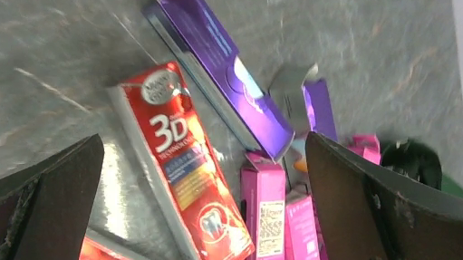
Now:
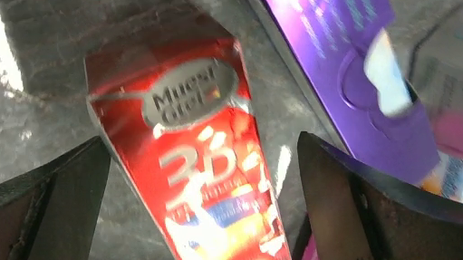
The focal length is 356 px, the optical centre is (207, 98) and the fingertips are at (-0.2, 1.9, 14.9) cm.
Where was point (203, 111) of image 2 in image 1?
[167, 96]
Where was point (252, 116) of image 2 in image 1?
[190, 98]
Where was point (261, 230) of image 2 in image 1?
[211, 177]
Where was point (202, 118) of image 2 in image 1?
[167, 99]
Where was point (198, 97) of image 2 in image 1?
[164, 88]
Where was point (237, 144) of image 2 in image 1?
[186, 116]
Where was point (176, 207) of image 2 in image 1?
[162, 153]
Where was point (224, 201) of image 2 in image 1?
[185, 152]
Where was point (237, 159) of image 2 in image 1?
[188, 125]
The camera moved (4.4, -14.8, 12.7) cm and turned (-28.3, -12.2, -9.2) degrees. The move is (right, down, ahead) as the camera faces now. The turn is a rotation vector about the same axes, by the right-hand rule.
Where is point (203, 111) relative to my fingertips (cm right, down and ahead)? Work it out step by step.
Match in image 1: (167, 96)
Lens distortion: small
With the camera's turn undone = (167, 96) rotated by (28.3, 12.2, 9.2) degrees = (261, -97)
Parallax in y = -97 - 111 = -208 px
Pixels from centre = -97 - 98 = -195 px
Depth = (focal length * move down - pixels from centre * move ahead) / parallax = (356 * (-14.8) - (-195) * 12.7) / (-208) = (-5268.8 - (-2476.5)) / (-208) = -2792.3 / (-208) = 13.4 cm
Right of the camera = (x - centre x) * depth / focal length = (203 - 207) * 13.4 / 356 = -0.2 cm
Down from the camera = (y - centre y) * depth / focal length = (111 - 98) * 13.4 / 356 = 0.5 cm
From the fingertips = (right, down, depth) - fingertips = (-0.2, 0.5, 13.4) - (-0.2, 1.9, 14.9) = (0.0, -1.4, -1.5) cm
Between the fingers? no
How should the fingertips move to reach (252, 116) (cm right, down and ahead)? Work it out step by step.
Match in image 1: (190, 98)
Lens distortion: small
With the camera's turn undone = (190, 98) rotated by (28.3, 12.2, 9.2) degrees = (287, -92)
Parallax in y = -92 - 116 = -208 px
Pixels from centre = -92 - 98 = -190 px
Depth = (focal length * move down - pixels from centre * move ahead) / parallax = (356 * (-14.8) - (-190) * 12.7) / (-208) = (-5268.8 - (-2413)) / (-208) = -2855.8 / (-208) = 13.7 cm
Right of the camera = (x - centre x) * depth / focal length = (252 - 207) * 13.7 / 356 = 1.7 cm
Down from the camera = (y - centre y) * depth / focal length = (116 - 98) * 13.7 / 356 = 0.7 cm
From the fingertips = (right, down, depth) - fingertips = (1.7, 0.7, 13.7) - (-0.2, 1.9, 14.9) = (1.9, -1.2, -1.2) cm
Between the fingers? maybe
